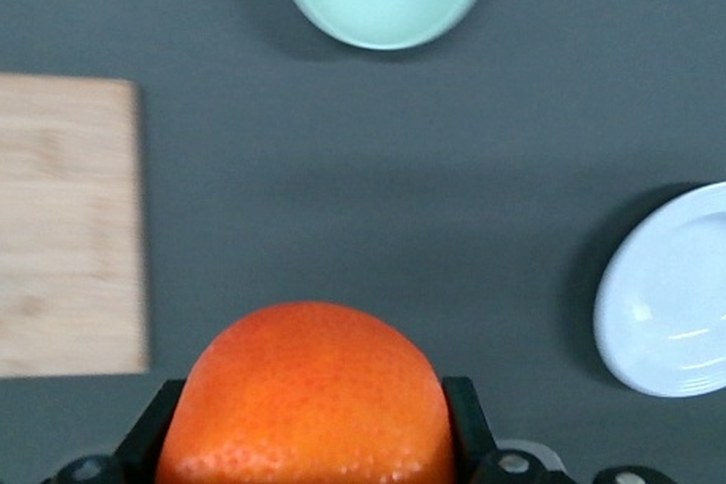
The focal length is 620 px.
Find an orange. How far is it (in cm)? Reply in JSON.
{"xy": [309, 462], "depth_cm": 11.4}
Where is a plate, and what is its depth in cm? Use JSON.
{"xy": [712, 280], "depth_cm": 57.7}
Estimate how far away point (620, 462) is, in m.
0.647
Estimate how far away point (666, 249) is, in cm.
55.3
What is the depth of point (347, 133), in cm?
47.9
